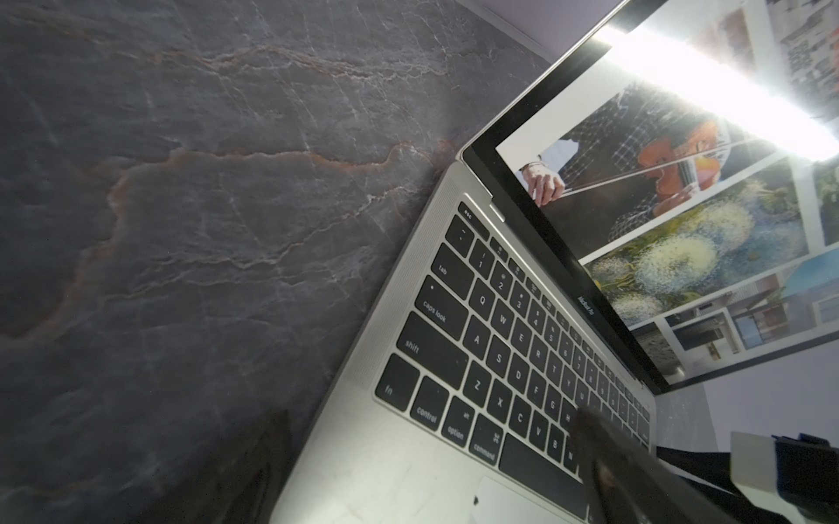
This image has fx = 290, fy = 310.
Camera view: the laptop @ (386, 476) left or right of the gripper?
From what I can see, left.
